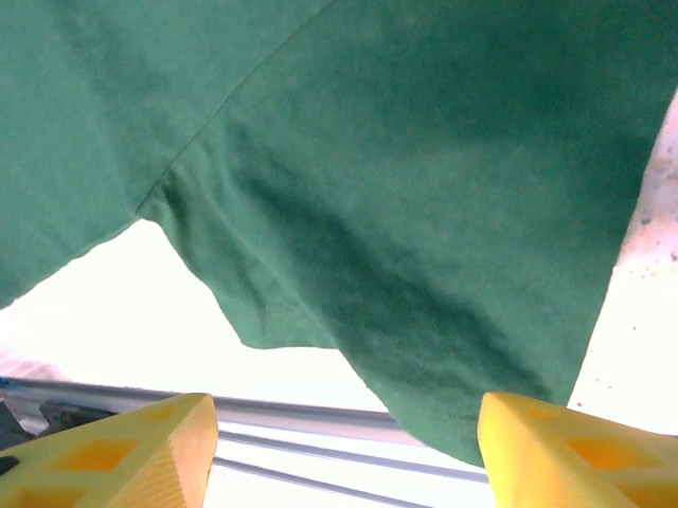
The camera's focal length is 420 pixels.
The dark green soft cloth t-shirt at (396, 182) lies ahead of the gripper tips, along the gripper axis, by 7.1 centimeters.
Laterally, the dark green soft cloth t-shirt lies away from the gripper tips by 1.8 centimeters right.
The gripper, to aim squarely at the dark green soft cloth t-shirt, must move in the image up.
